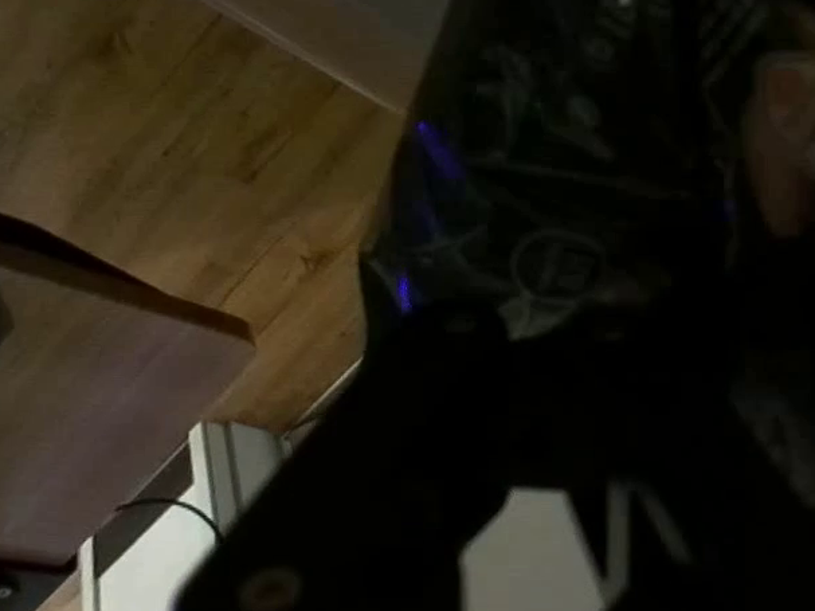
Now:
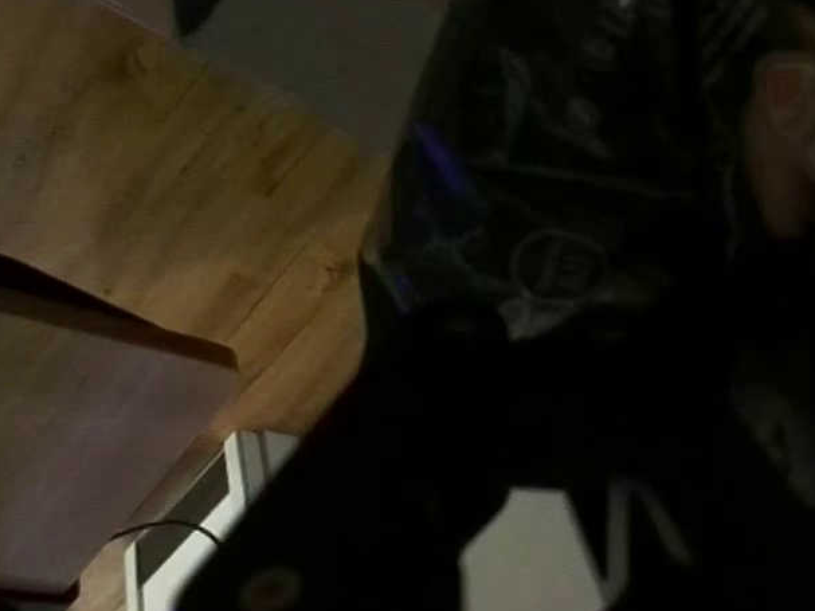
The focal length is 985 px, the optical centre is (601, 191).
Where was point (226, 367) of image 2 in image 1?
[243, 340]
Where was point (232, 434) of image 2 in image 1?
[200, 423]
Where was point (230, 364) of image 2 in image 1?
[247, 337]
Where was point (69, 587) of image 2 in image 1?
[68, 559]
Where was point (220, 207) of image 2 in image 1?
[199, 192]
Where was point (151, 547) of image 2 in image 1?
[110, 536]
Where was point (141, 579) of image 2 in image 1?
[99, 569]
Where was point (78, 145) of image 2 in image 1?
[58, 125]
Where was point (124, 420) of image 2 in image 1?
[139, 390]
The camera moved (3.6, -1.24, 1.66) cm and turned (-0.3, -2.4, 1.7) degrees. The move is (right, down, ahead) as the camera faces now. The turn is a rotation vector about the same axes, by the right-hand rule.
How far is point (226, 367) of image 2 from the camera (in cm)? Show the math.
Match in image 1: (243, 340)
Lens distortion: small
With the camera's turn undone = (243, 340) rotated by (0.3, 2.4, -1.7) degrees = (294, 342)
Shift in x = 294 - 226 = 68 px
Pixels from centre = 294 - 601 = -307 px
Depth = (focal length * move right - pixels from centre * move ahead) / shift = (985 * 3.6 - (-307) * 1.66) / 68 = (3546 - (-509.62)) / 68 = 4055.62 / 68 = 59.6 cm
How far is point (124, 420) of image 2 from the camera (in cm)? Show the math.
Match in image 1: (139, 390)
Lens distortion: small
With the camera's turn undone = (139, 390) rotated by (0.3, 2.4, -1.7) degrees = (195, 394)
Shift in x = 195 - 124 = 71 px
Pixels from centre = 195 - 601 = -406 px
Depth = (focal length * move right - pixels from centre * move ahead) / shift = (985 * 3.6 - (-406) * 1.66) / 71 = (3546 - (-673.96)) / 71 = 4219.96 / 71 = 59.4 cm
